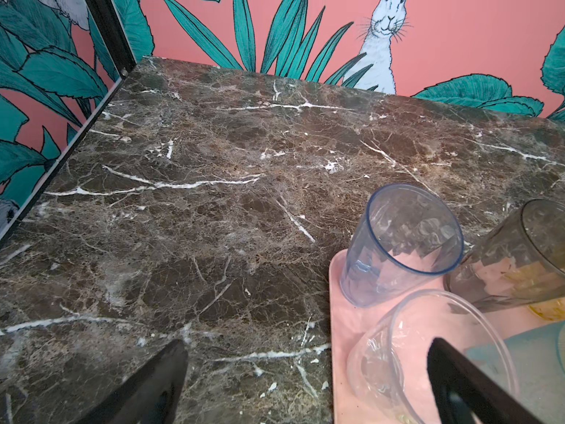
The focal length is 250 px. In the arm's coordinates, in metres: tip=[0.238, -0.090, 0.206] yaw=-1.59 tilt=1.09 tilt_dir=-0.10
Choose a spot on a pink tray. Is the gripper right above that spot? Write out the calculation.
Pink tray: at (359, 421)
Going straight down, the gripper lands at: (272, 381)
Offset right in the picture ≈ 0.089 m
Offset up in the picture ≈ -0.031 m
Picture right, in the arm's axes = (cos(yaw), sin(yaw)) = (cos(-1.59), sin(-1.59)) = (-0.019, -1.000)
Picture up, in the arm's axes = (-sin(yaw), cos(yaw)) = (1.000, -0.019)
Move = offset right · picture right + offset up · picture up = 0.089 · (-0.019, -1.000) + (-0.031) · (1.000, -0.019) = (-0.033, -0.088) m
Target = tip + move = (0.238, -0.090) + (-0.033, -0.088) = (0.205, -0.178) m
Distance to move = √((-0.033)² + (-0.088)²) = 0.094 m
Lined up (within 0.02 m)? 0.094 ≥ 0.02, so no
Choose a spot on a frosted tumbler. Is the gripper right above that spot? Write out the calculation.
Frosted tumbler: at (427, 249)
Going straight down, the gripper lands at: (272, 381)
Offset right in the picture ≈ 0.133 m
Offset up in the picture ≈ 0.093 m
Picture right, in the arm's axes = (cos(yaw), sin(yaw)) = (cos(-1.59), sin(-1.59)) = (-0.019, -1.000)
Picture up, in the arm's axes = (-sin(yaw), cos(yaw)) = (1.000, -0.019)
Move = offset right · picture right + offset up · picture up = 0.133 · (-0.019, -1.000) + 0.093 · (1.000, -0.019) = (0.090, -0.135) m
Target = tip + move = (0.238, -0.090) + (0.090, -0.135) = (0.328, -0.225) m
Distance to move = √(0.090² + (-0.135)²) = 0.162 m
Lined up (within 0.02 m)? 0.162 ≥ 0.02, so no
